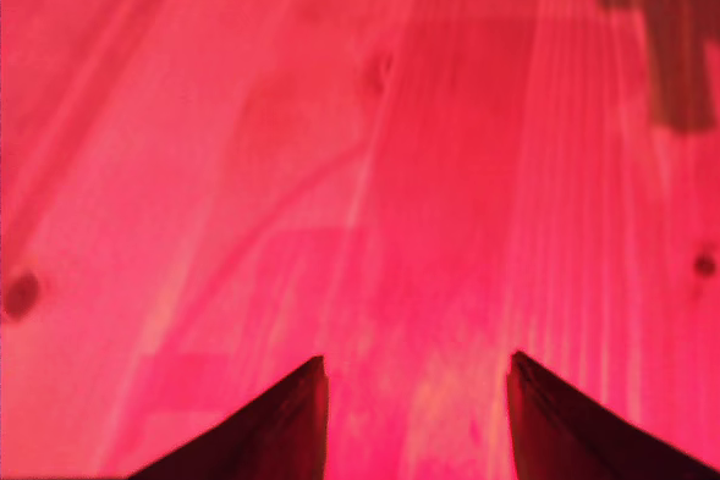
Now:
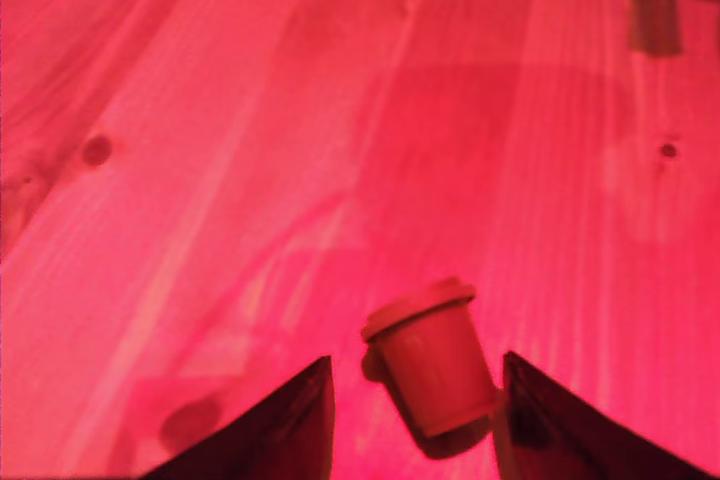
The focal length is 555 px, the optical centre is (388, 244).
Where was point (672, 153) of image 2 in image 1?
[710, 269]
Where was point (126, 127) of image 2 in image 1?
[57, 258]
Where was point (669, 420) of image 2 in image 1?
out of view
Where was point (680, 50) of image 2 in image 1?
[712, 122]
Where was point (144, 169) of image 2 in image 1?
[77, 314]
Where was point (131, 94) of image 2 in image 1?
[63, 212]
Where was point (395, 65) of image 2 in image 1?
[369, 158]
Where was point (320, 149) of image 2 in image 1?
[283, 278]
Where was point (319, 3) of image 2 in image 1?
[280, 78]
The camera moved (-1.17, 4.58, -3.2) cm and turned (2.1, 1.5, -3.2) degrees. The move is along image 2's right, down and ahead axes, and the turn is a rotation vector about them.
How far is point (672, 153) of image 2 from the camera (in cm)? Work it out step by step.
In image 1: (710, 269)
Lens distortion: small
With the camera's turn undone = (710, 269) rotated by (-2.1, -1.5, 3.2) degrees = (689, 306)
Parallax in y = 306 − 153 = 153 px
Pixels from centre = 306 − 244 = 62 px
Depth = (focal length × move down − pixels from centre × move ahead) / parallax = (555 × 4.58 − 62 × (-3.2)) / 153 = (2541.9 − (-198.4)) / 153 = 2740.3 / 153 = 17.9 cm
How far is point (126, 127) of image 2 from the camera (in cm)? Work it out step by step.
In image 1: (57, 258)
Lens distortion: small
With the camera's turn undone = (57, 258) rotated by (-2.1, -1.5, 3.2) degrees = (36, 260)
Parallax in y = 260 − 127 = 133 px
Pixels from centre = 260 − 244 = 16 px
Depth = (focal length × move down − pixels from centre × move ahead) / parallax = (555 × 4.58 − 16 × (-3.2)) / 133 = (2541.9 − (-51.2)) / 133 = 2593.1 / 133 = 19.5 cm
